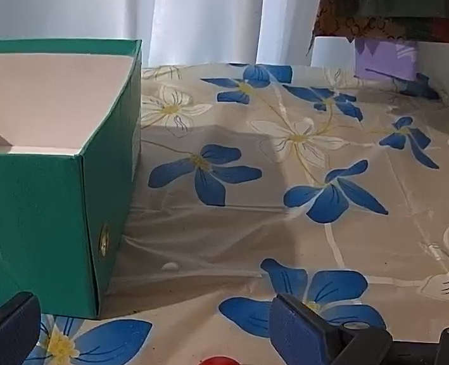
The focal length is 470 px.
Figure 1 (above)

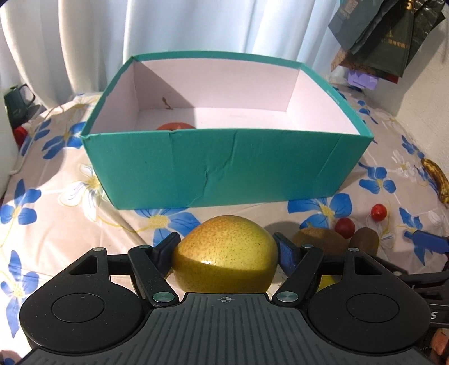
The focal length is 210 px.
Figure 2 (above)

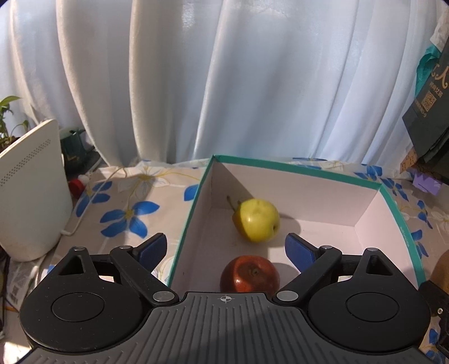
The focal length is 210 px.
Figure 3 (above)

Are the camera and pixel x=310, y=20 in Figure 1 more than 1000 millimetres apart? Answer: no
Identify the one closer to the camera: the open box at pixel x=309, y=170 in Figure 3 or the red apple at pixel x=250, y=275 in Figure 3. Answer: the red apple
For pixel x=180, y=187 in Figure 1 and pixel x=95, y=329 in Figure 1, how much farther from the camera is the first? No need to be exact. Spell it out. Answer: one hundred thirty-four millimetres
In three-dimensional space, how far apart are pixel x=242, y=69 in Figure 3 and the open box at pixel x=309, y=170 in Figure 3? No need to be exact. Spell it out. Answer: two hundred twenty-seven millimetres
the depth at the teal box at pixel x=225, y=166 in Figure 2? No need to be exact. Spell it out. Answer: one hundred eighty-eight millimetres
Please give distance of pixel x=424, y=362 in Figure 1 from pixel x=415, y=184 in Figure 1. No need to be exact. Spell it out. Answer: three hundred seventy-nine millimetres
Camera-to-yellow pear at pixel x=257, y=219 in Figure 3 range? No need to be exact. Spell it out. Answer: two hundred ninety-two millimetres
